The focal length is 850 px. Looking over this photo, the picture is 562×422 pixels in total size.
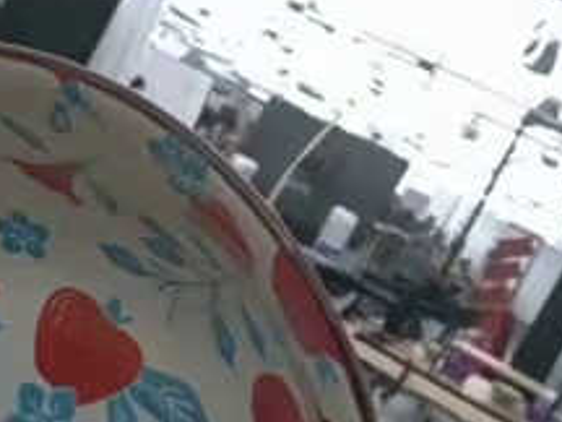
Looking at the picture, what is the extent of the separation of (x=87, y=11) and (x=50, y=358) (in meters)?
5.103

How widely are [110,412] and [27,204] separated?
0.036 m

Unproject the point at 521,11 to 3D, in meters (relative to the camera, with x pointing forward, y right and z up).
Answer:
(4.230, 1.154, 0.941)

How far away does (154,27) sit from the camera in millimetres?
4765

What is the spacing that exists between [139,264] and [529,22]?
435.1cm

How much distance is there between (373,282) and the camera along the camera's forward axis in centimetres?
340.8

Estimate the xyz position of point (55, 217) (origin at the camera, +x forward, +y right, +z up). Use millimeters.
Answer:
(132, -35, -1)

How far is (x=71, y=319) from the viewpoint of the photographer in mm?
137

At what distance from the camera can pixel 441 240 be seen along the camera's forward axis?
3.822 metres

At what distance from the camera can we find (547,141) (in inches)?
152.26

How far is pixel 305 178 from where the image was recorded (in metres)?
3.481

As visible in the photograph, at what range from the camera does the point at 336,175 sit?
3.502m

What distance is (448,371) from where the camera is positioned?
10.708 ft

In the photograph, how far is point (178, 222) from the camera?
0.400 ft

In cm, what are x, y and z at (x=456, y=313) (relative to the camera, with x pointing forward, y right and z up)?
(343.5, 71.3, -42.5)

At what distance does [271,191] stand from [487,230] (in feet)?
3.377

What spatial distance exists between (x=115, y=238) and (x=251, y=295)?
1.03 inches
